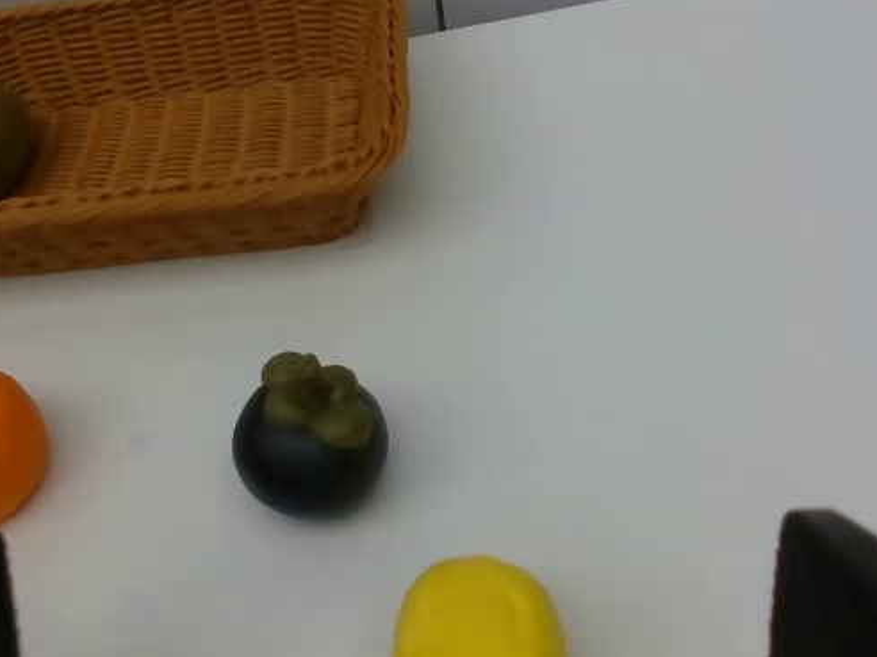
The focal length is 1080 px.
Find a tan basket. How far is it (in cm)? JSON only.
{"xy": [218, 118], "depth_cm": 66.4}
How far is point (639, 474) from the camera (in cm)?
44.0
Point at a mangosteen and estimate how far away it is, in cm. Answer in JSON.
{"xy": [309, 446], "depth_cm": 41.1}
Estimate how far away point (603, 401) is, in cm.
46.7
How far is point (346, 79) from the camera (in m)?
0.67
